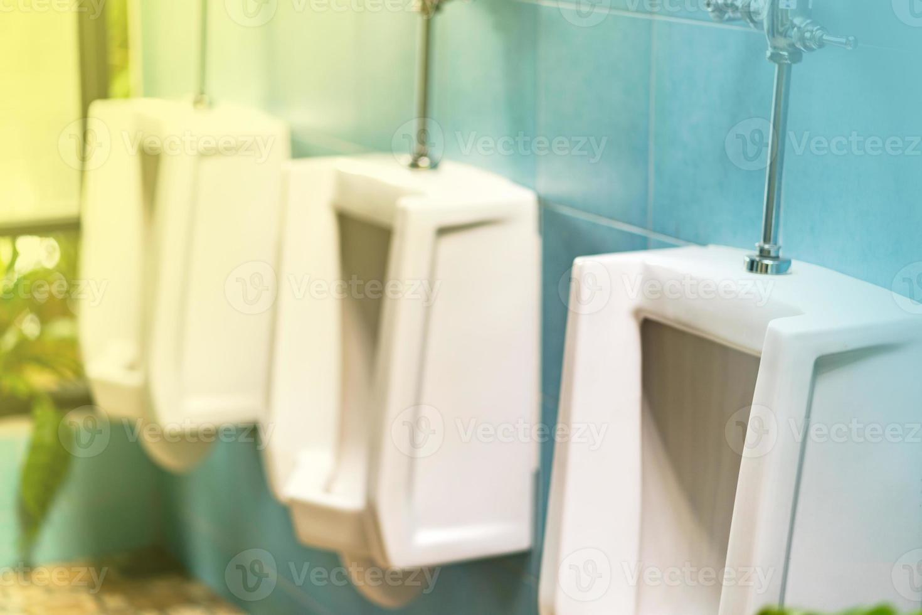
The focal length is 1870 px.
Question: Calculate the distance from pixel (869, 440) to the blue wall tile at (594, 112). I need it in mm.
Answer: 696 millimeters

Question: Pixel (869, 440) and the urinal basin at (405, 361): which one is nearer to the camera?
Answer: pixel (869, 440)

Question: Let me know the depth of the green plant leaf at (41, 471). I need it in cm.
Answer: 393.7 centimeters

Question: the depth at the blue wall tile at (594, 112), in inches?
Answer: 103.3 inches

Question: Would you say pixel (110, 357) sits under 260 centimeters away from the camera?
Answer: nope

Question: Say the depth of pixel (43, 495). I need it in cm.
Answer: 395.6 centimeters

